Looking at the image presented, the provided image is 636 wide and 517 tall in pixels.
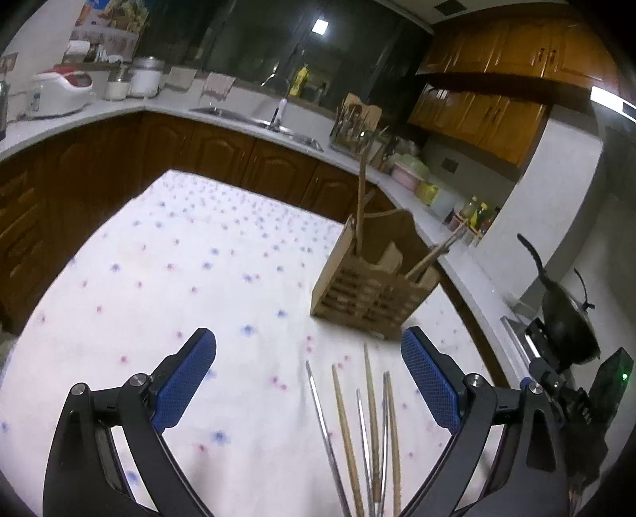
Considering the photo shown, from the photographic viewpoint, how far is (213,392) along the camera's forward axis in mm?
209

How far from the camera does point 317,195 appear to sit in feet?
4.43

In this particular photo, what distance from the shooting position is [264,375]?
0.25m

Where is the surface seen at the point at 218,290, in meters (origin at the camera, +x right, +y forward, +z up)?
(-0.119, 0.318, -0.040)

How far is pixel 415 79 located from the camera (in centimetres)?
148.3

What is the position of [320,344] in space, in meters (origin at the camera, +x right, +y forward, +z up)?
(0.019, 0.318, -0.112)

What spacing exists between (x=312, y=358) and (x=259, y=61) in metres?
2.00

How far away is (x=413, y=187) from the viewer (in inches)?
60.63

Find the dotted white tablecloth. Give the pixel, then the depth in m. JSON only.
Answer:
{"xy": [179, 278], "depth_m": 0.301}

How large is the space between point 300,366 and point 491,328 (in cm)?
49.8

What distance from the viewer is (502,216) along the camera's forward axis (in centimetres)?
78.2

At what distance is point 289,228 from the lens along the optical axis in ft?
1.75

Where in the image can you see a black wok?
[569, 322]

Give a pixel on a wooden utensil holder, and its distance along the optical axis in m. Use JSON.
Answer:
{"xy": [372, 290], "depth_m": 0.322}

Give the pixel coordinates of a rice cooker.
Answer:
(60, 90)

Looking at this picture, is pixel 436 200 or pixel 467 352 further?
pixel 436 200

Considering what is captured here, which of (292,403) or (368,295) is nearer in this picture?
(292,403)

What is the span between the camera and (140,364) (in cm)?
19.1

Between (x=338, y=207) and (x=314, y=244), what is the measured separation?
93.7 centimetres

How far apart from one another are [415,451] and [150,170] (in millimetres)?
1615

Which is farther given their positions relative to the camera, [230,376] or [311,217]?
[311,217]

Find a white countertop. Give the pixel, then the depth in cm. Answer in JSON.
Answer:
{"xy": [173, 109], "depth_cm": 100.8}
